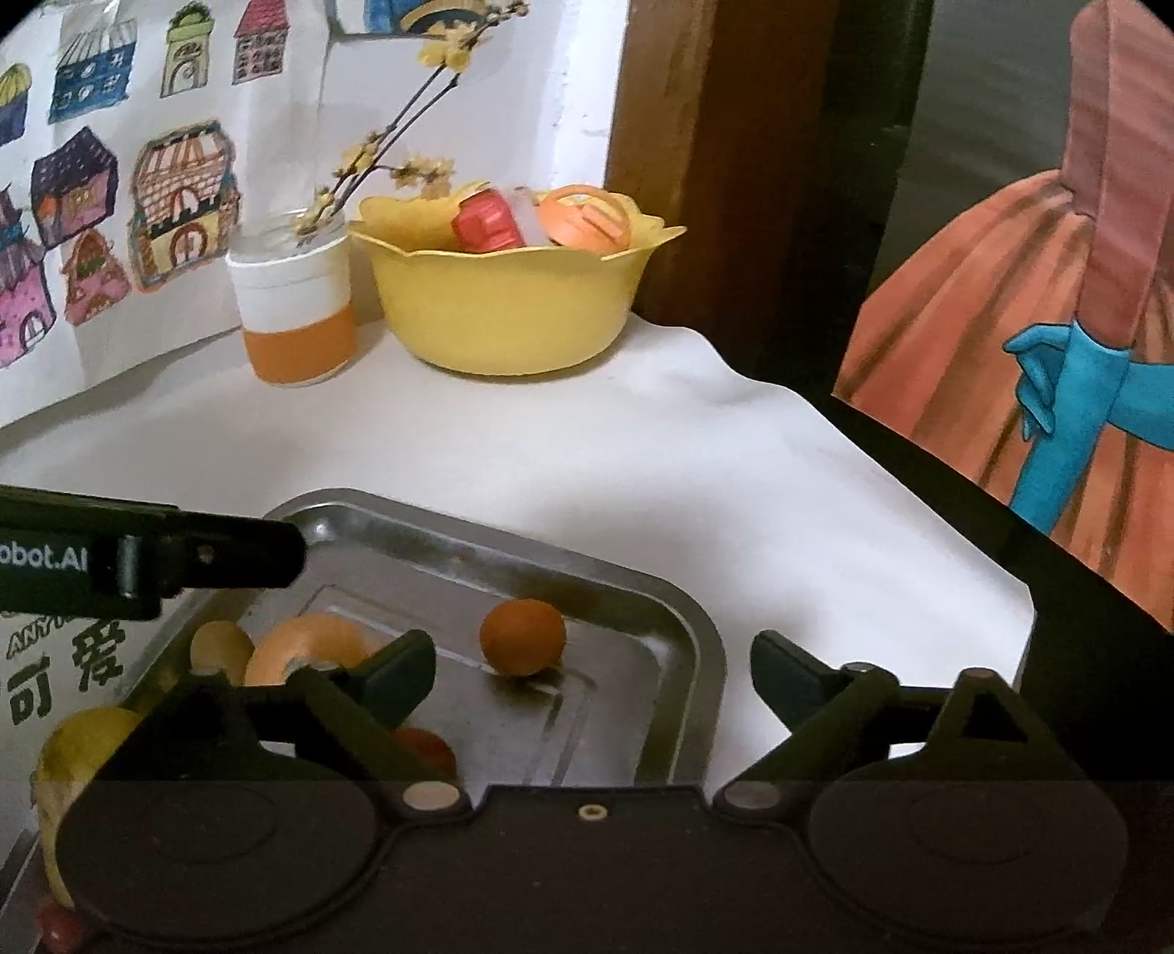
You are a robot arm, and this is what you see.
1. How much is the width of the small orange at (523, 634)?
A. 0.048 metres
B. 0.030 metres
B. 0.030 metres
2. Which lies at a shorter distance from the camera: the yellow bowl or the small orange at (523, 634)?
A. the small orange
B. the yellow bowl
A. the small orange
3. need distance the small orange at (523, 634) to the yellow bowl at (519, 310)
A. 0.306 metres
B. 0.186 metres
B. 0.186 metres
